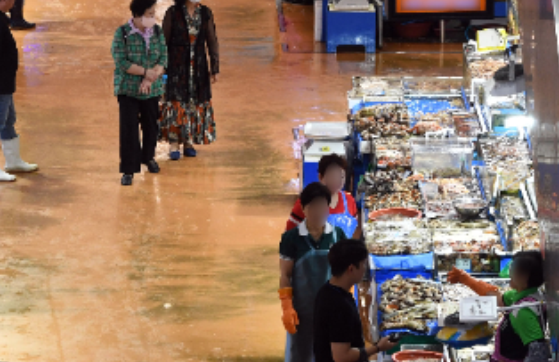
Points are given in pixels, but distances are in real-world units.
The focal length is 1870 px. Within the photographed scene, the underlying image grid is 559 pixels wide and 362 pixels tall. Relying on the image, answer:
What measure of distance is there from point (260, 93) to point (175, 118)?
2258 mm

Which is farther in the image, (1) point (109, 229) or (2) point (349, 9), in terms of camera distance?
(2) point (349, 9)

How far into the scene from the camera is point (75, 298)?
13457 mm

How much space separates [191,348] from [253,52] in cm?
736

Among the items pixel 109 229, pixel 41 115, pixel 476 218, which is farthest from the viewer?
pixel 41 115

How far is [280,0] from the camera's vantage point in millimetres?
21438

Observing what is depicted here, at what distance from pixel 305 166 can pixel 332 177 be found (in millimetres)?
2510

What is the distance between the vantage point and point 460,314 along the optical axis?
10.5 m

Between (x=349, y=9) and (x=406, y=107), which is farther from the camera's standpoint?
(x=349, y=9)

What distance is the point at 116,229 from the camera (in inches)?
586

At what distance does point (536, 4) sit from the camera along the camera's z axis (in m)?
9.82

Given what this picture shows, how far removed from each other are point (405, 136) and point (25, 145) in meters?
4.22

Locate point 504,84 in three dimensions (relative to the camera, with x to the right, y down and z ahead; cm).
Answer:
(173, -74, 1459)

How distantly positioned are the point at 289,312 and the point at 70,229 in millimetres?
4392

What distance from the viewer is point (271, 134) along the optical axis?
676 inches

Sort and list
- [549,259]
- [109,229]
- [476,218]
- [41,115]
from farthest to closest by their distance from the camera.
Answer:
[41,115] → [109,229] → [476,218] → [549,259]

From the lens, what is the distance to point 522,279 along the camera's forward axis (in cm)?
963

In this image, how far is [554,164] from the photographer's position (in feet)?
30.2

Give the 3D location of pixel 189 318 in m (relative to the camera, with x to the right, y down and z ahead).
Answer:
(-0.64, 0.97, 13.21)

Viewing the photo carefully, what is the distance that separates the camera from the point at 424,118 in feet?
46.7

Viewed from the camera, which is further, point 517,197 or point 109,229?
point 109,229

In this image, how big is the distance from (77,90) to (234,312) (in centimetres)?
548

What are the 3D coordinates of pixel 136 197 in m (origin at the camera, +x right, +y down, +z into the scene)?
(-1.20, 0.13, 15.59)
